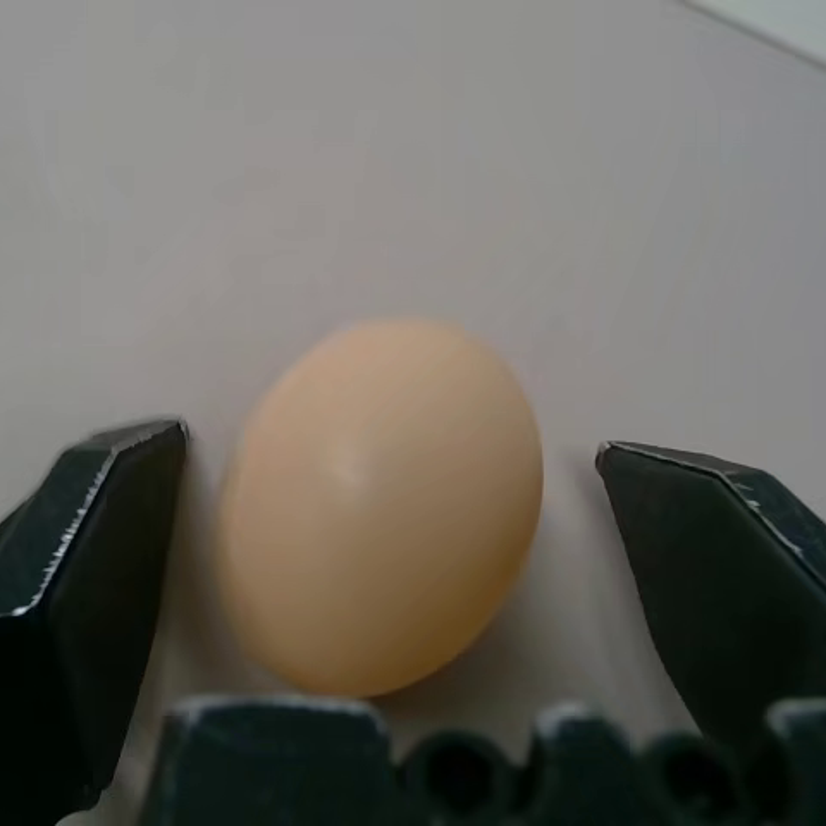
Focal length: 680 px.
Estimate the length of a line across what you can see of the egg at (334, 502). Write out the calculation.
Real size ≈ 3.9 cm
Edges: (223, 490), (535, 524)
Size in pixels = sqrt((535 - 223)^2 + (524 - 490)^2) = 314 px
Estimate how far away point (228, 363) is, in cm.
11.4
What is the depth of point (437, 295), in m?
0.129
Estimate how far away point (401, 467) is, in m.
0.076
